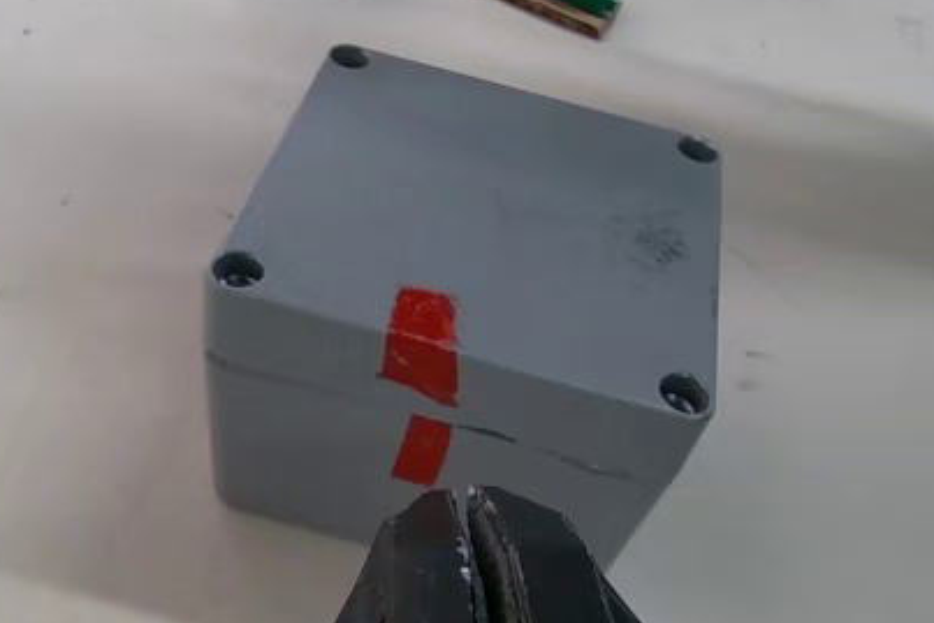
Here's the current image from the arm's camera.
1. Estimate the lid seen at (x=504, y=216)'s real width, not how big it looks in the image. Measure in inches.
roughly 3 in
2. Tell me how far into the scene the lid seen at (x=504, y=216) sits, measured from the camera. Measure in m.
Depth: 0.15 m.
